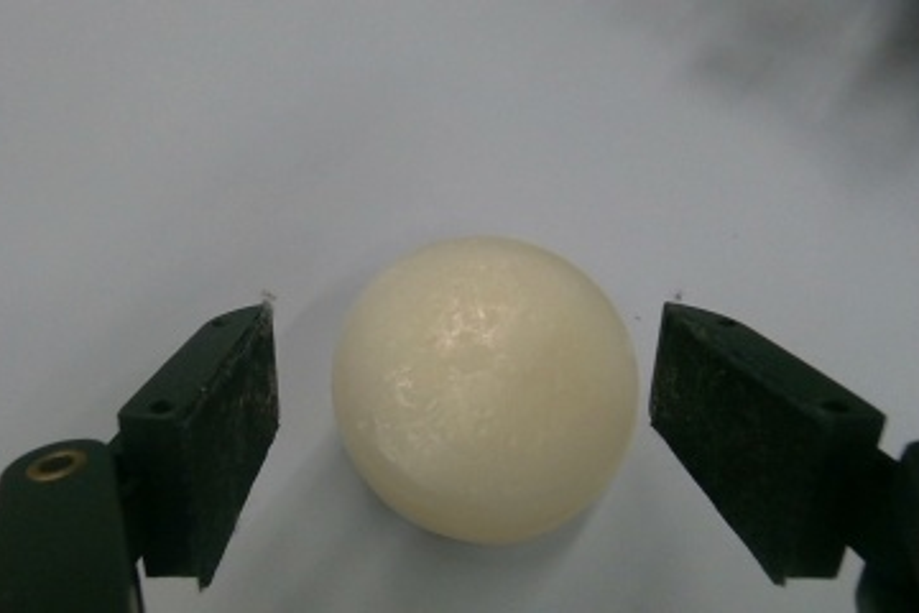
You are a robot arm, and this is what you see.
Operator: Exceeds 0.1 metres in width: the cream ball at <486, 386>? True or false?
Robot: False
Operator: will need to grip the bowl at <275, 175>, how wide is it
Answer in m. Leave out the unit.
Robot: Bowl not visible
